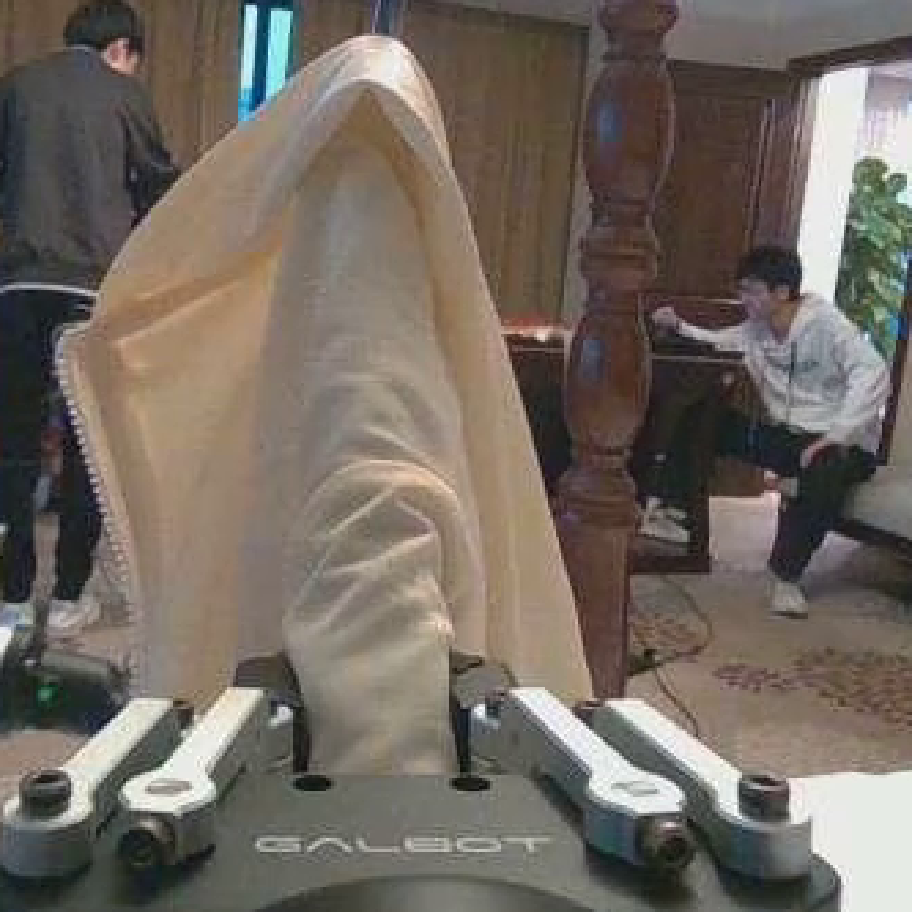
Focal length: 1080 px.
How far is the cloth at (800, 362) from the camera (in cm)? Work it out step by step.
Real size ≈ 38.2 cm
Opposite edges: (763, 400), (844, 319)
Size in pixels = √((844 − 763)² + (400 − 319)²) = 115 px
Depth = focal length × real size ÷ size in pixels = 1080 × 38.2 ÷ 115 = 358.7 cm
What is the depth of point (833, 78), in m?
4.915
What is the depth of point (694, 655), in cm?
304.5
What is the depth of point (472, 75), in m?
5.279
